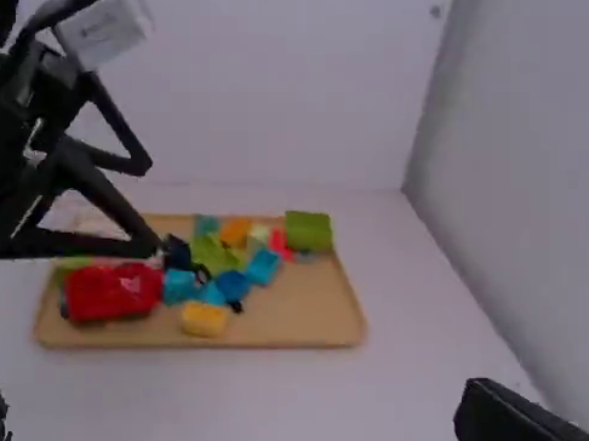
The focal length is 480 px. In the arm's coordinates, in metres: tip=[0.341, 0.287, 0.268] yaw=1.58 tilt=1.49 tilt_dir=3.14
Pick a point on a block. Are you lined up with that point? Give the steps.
Block: at (202, 319)
Where the gripper would land, going straight down: below the image
Error right in the image ≈ -0.012 m
Error up in the image ≈ 0.338 m
Image right, in the arm's axes = (cos(yaw), sin(yaw)) = (cos(1.58), sin(1.58)) = (-0.009, 1.000)
Image up, in the arm's axes = (-sin(yaw), cos(yaw)) = (-1.000, -0.009)
Move = error right * image right + error up * image up = -0.012 * (-0.009, 1.000) + 0.338 * (-1.000, -0.009) = (-0.338, -0.015) m
Goal = tip + move = (0.341, 0.287) + (-0.338, -0.015) = (0.003, 0.272) m
Distance to move = sqrt((-0.338)^2 + (-0.015)^2) = 0.338 m
Lined up (within 0.02 m)? 0.338 >= 0.02, so no
